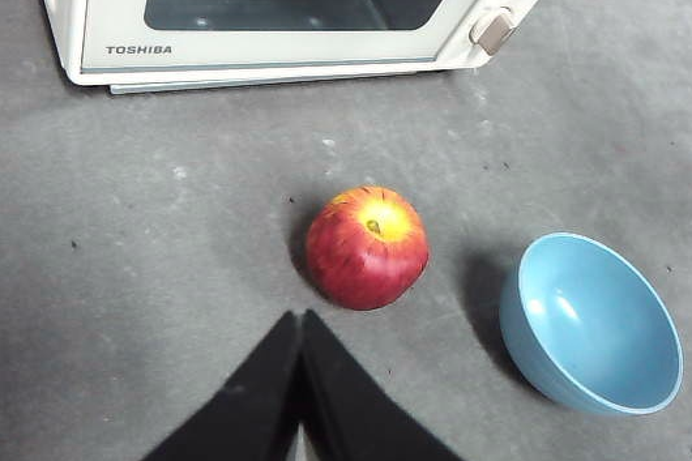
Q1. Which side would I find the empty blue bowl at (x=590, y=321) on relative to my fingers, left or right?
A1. Right

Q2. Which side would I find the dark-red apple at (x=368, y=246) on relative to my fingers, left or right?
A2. Right

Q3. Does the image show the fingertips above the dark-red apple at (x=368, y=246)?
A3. No

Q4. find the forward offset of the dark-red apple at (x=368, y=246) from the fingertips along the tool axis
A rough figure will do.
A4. Roughly 20 cm

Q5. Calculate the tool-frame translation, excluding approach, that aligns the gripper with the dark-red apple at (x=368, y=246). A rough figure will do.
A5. Right: 4 cm; down: 8 cm

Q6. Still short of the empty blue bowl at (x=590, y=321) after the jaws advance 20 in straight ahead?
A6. No

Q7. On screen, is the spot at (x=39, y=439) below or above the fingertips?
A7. Below

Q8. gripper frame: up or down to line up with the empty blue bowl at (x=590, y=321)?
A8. Down

